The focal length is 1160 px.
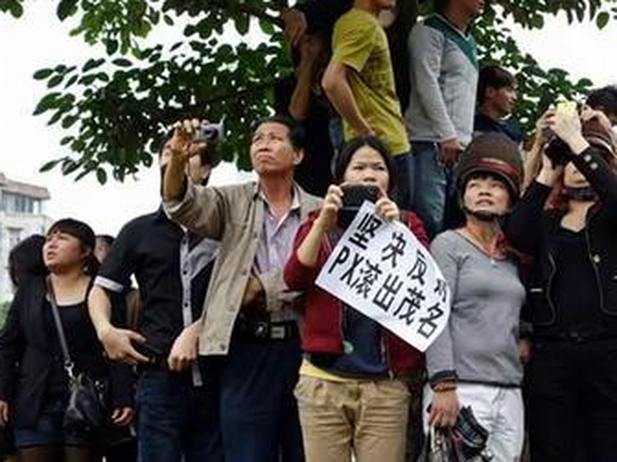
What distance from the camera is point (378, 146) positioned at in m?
5.43

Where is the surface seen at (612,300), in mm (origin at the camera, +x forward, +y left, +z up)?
(5179, -1386, -319)

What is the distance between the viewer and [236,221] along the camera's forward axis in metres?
5.56

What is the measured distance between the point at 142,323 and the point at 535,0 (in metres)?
4.02

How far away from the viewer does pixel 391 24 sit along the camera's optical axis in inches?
280

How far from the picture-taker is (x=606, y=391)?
5.06 m

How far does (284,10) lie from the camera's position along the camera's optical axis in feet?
23.9

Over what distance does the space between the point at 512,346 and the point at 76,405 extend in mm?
2254

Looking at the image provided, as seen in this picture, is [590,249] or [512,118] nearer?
[590,249]

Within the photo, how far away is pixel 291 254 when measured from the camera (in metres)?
5.16

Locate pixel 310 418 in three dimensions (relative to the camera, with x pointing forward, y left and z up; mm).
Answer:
(4998, -9, -812)

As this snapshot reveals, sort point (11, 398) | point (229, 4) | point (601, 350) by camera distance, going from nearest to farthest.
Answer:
point (601, 350) → point (11, 398) → point (229, 4)

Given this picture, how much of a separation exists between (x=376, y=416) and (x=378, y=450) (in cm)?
14

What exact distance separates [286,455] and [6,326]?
1866mm

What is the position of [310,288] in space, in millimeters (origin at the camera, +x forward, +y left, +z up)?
(5180, -9, -255)

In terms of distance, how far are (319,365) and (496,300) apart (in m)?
0.86

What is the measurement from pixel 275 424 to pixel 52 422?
141 cm

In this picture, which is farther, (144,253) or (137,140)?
(137,140)

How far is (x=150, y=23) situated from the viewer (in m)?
9.45

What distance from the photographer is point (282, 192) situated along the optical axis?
5.63 m

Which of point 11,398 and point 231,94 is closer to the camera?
point 11,398

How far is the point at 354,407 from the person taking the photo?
500cm

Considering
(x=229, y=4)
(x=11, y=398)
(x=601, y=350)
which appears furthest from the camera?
(x=229, y=4)
